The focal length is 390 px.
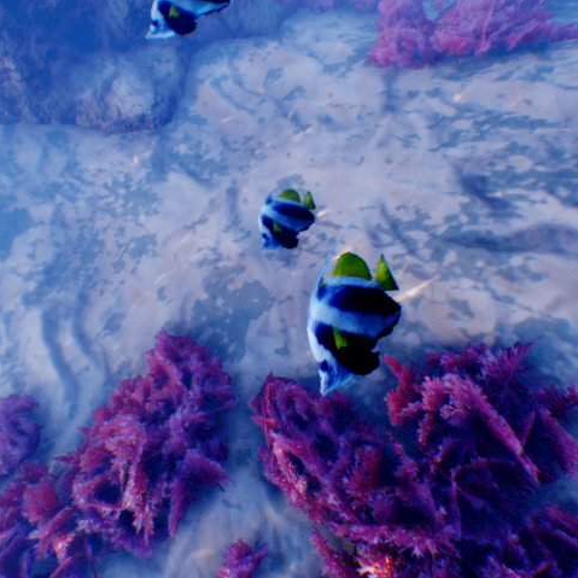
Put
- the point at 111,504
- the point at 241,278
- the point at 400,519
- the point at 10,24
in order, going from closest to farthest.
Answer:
the point at 400,519
the point at 111,504
the point at 241,278
the point at 10,24

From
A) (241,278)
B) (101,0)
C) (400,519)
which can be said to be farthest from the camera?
(101,0)

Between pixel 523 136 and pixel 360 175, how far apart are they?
187cm

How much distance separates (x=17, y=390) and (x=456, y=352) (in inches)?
224

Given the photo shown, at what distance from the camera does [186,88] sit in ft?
24.8

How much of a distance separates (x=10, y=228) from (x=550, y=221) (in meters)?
8.37

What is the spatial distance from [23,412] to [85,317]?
1430 millimetres

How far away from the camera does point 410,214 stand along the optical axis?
4.51m

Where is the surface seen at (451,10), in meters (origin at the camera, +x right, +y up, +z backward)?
(2.98, 5.15, -7.03)

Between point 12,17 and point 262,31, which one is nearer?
point 12,17

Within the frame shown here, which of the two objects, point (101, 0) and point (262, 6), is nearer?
point (101, 0)

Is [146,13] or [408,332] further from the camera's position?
[146,13]

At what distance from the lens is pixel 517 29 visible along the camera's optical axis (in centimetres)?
537

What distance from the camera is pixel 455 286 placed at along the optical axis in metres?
3.90

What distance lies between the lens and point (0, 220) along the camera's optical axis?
6.97 m

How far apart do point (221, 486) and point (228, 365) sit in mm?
1209

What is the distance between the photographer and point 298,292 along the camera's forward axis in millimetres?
4506

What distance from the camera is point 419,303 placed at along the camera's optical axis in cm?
394

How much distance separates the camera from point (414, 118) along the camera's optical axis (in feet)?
17.4

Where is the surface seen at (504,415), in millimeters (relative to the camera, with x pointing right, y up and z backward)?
(1580, -922, -2995)

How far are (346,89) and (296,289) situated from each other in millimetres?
3737

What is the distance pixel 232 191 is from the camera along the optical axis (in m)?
5.88

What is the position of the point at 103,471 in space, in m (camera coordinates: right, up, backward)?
(-1.96, -1.90, -4.06)
